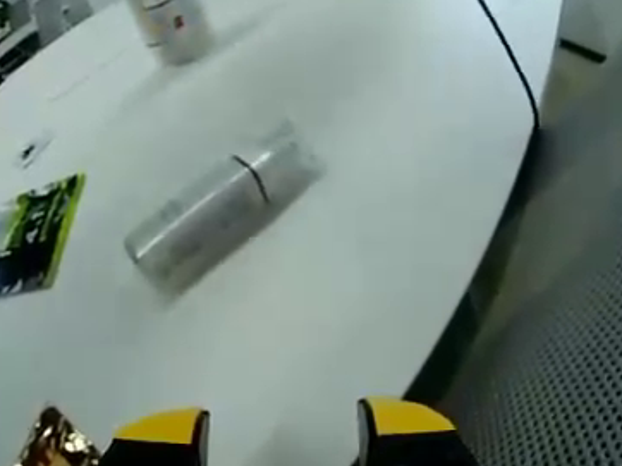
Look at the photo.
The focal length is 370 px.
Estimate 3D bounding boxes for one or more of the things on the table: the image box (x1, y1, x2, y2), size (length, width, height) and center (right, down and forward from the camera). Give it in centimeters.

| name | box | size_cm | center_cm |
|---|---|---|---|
| white bottle | [125, 126, 320, 289] | [12.3, 2.6, 3.0] | [-4.5, -1.7, 20.3] |

